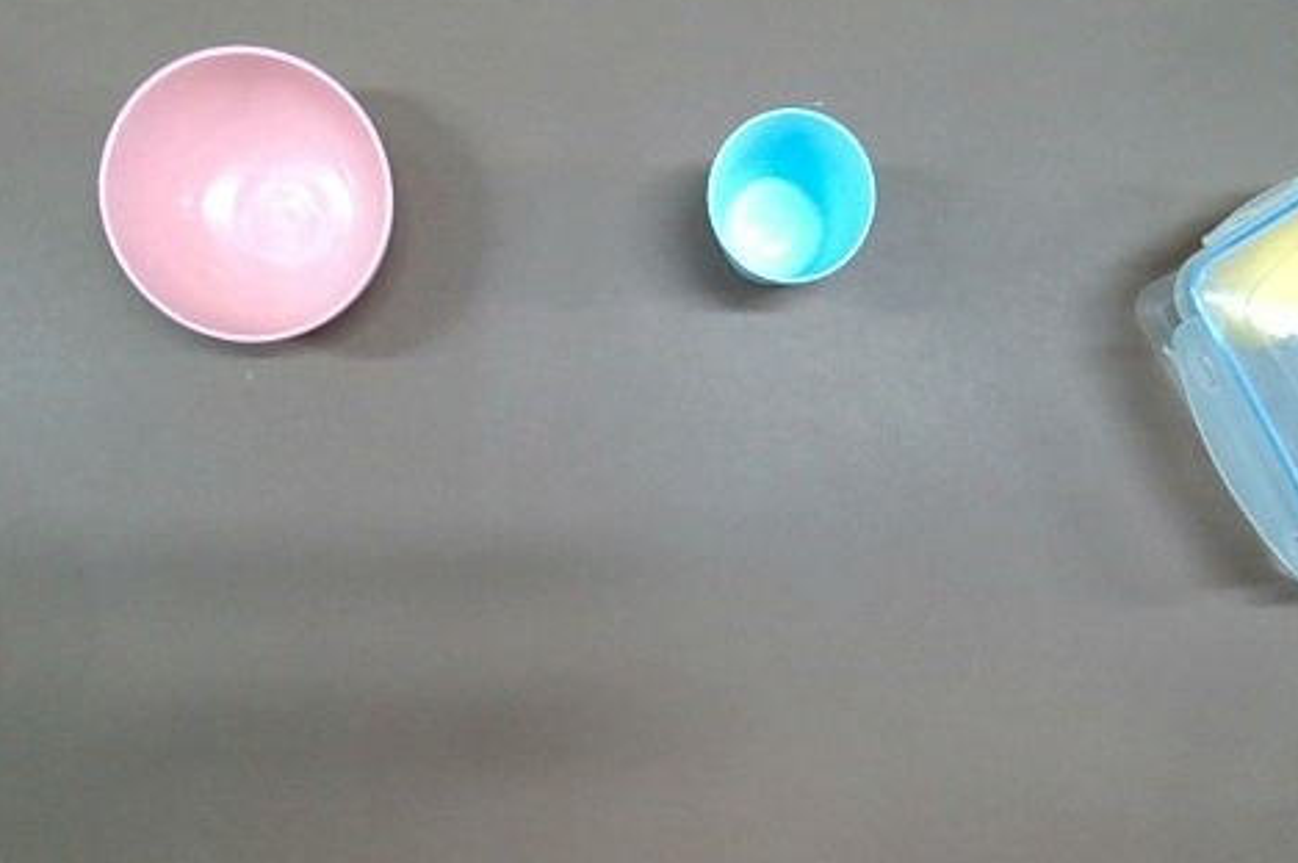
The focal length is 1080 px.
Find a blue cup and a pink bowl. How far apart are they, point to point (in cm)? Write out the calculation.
Blue cup: pixel (792, 181), depth ≈ 54.9 cm
Pink bowl: pixel (244, 170), depth ≈ 53.5 cm
Difference across the image ≈ 27.6 cm
Depth difference = 54.9 - 53.5 = 1.4 cm
Distance = √(difference across the image² + depth difference²) = √(27.6² + 1.4²) = 27.6 cm
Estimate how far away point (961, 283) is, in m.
0.570
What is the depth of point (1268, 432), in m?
0.507
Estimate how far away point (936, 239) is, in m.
0.567
